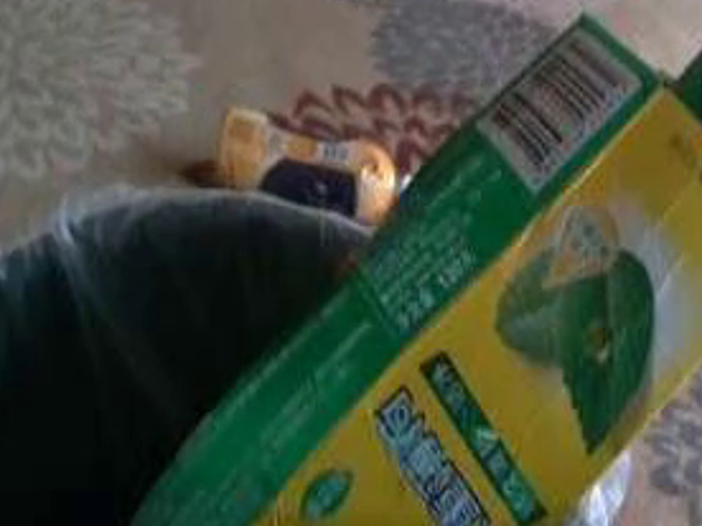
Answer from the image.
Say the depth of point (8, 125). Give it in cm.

100.0 cm.

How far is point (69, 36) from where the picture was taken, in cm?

115.9 cm.

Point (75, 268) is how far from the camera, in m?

0.246 m.

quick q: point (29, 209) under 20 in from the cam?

No.

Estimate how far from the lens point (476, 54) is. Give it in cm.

125.1 cm.

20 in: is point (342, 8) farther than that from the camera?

Yes.

